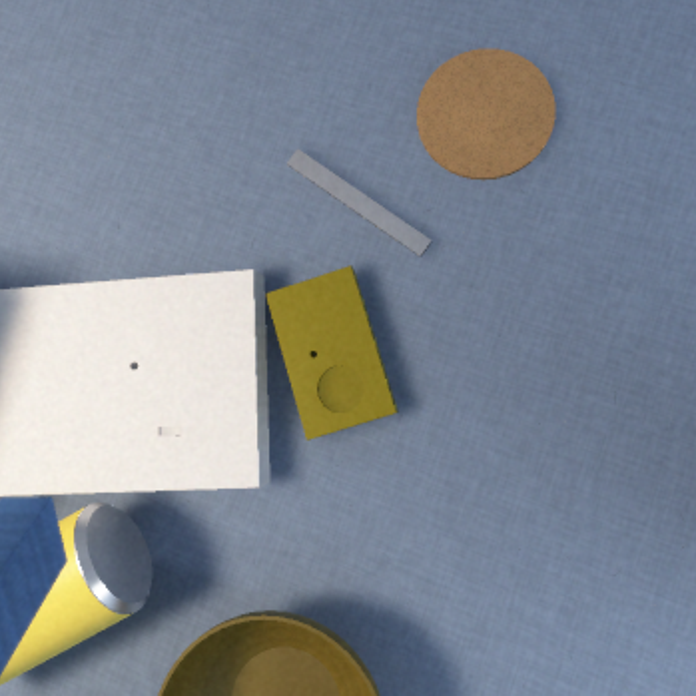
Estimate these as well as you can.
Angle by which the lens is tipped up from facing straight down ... 10°
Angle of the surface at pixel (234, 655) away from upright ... 55°
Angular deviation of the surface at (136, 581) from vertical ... 0°
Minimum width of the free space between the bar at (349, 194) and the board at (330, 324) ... 3.1 centimetres
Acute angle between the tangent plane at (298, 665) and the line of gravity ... 90°
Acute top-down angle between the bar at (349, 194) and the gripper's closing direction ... 38°
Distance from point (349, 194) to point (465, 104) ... 9.3 centimetres
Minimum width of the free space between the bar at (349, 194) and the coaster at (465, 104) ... 4.4 centimetres
